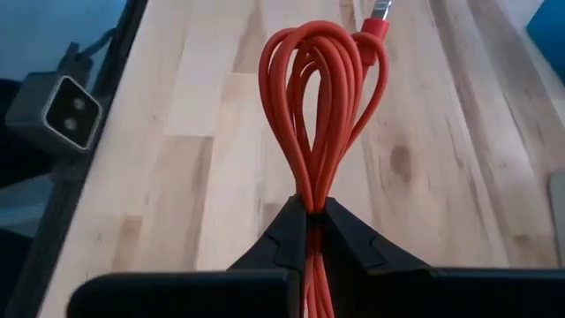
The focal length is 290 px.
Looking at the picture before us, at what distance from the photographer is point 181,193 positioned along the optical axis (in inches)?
8.49

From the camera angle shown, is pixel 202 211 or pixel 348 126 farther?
pixel 202 211

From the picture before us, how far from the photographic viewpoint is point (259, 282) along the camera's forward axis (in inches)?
1.38

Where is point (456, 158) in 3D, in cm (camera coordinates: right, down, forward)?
(13.9, -0.1, 23.5)

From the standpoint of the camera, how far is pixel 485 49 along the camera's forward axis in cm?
29.1

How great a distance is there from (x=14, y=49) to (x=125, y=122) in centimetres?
15.8

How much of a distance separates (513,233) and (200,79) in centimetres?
28.3

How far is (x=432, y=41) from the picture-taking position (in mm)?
294

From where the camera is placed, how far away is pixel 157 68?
0.27 meters

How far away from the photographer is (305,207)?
0.310 feet

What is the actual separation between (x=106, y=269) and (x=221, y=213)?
8.3cm

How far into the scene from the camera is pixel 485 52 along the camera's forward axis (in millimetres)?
289

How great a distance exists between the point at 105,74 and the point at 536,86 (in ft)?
1.33

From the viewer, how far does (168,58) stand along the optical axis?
0.27 meters

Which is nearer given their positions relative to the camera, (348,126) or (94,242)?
(348,126)

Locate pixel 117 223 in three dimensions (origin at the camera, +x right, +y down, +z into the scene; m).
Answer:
(-0.123, 0.046, 0.205)

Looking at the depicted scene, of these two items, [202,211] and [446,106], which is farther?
[446,106]

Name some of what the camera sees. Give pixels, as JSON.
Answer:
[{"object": "coiled orange-red USB cable", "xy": [322, 97]}]
